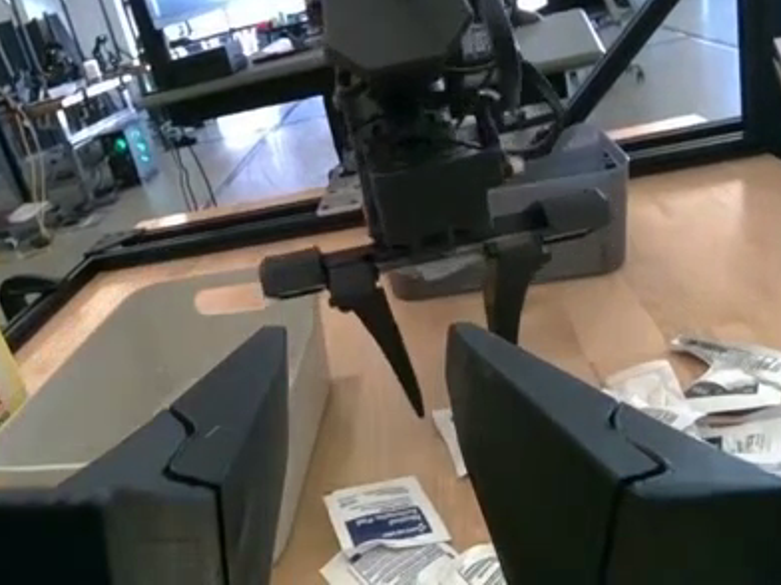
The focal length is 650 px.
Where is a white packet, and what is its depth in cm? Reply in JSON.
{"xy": [379, 512], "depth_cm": 30.5}
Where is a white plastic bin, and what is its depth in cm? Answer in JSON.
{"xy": [158, 345], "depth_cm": 46.6}
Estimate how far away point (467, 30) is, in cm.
26.8
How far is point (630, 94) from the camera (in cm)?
343.2
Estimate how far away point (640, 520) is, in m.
0.055
